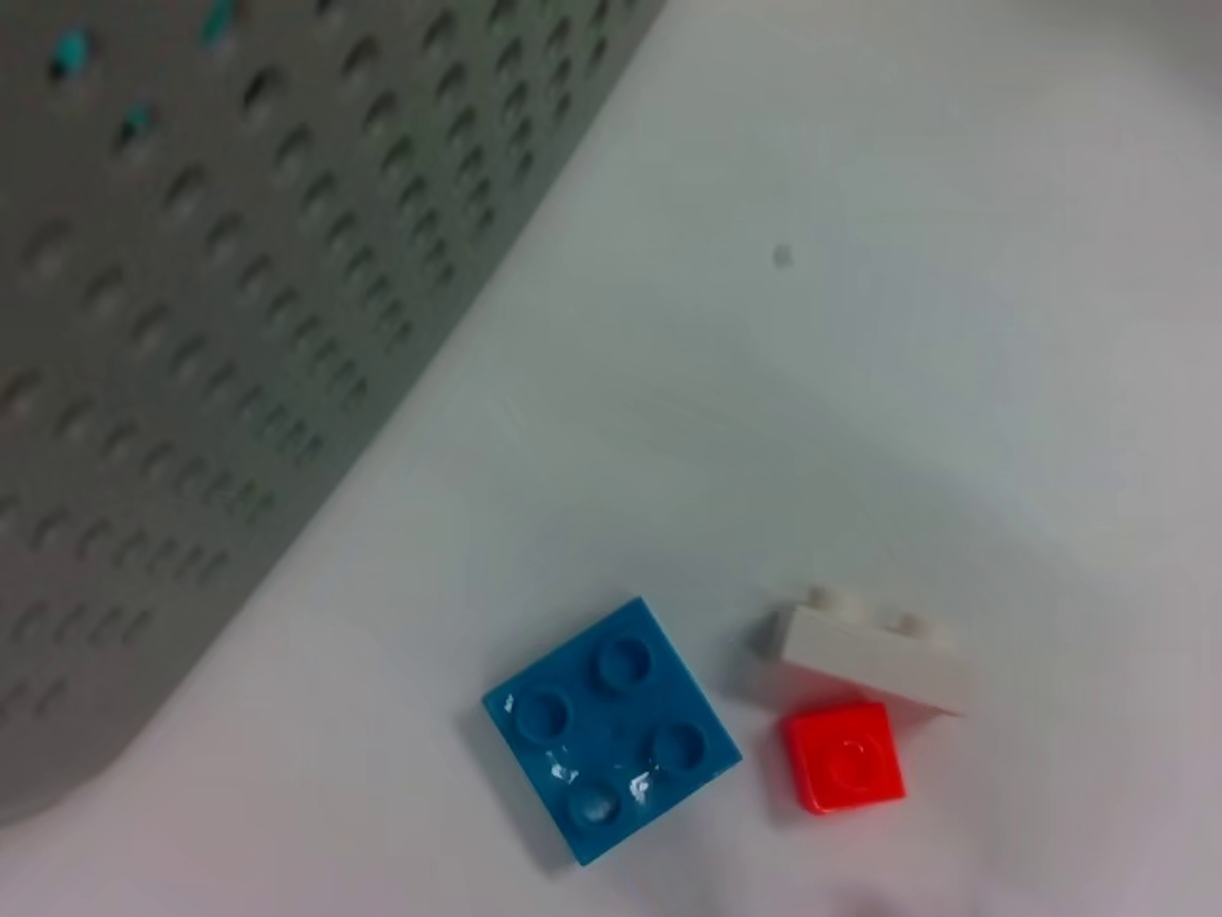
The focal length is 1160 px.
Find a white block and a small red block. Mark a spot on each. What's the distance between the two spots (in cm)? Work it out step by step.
White block: pixel (837, 639), depth: about 18.6 cm
Small red block: pixel (842, 746), depth: about 18.9 cm
Gap in the image plane: about 1.8 cm
Depth gap = 18.9 - 18.6 = 0.3 cm
Straight-line distance = sqrt(gap in the image plane^2 + depth gap^2) = sqrt(1.8^2 + 0.3^2) = 1.8 cm
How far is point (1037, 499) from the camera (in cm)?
20.3
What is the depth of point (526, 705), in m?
0.190
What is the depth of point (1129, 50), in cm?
21.5
